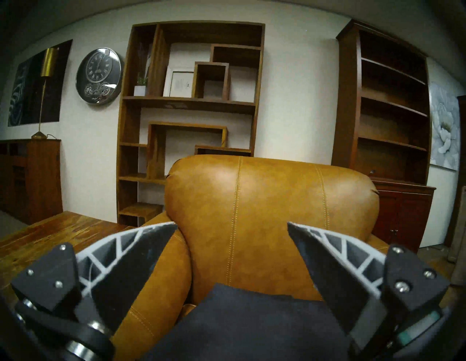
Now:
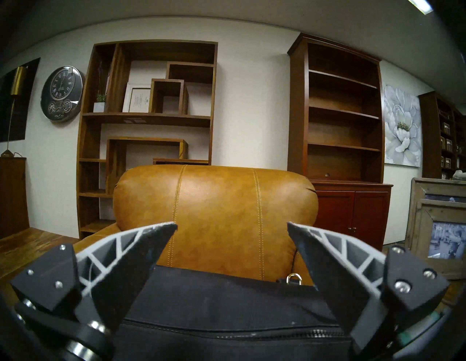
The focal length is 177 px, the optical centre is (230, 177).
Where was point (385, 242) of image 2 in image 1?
[421, 246]
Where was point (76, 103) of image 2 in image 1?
[115, 86]
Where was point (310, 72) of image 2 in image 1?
[363, 60]
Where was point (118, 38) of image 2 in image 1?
[158, 19]
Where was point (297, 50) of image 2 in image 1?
[347, 36]
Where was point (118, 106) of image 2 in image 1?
[159, 90]
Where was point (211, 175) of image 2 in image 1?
[272, 170]
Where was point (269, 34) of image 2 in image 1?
[317, 18]
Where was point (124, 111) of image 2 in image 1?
[165, 95]
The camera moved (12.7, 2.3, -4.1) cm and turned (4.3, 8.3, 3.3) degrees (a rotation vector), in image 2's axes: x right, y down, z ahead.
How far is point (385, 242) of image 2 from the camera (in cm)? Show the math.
In image 1: (421, 246)
Lens distortion: too large to triangulate
Depth ≈ 197.6 cm
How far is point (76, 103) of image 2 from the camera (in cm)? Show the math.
In image 1: (115, 86)
Lens distortion: too large to triangulate
Depth ≈ 145.0 cm
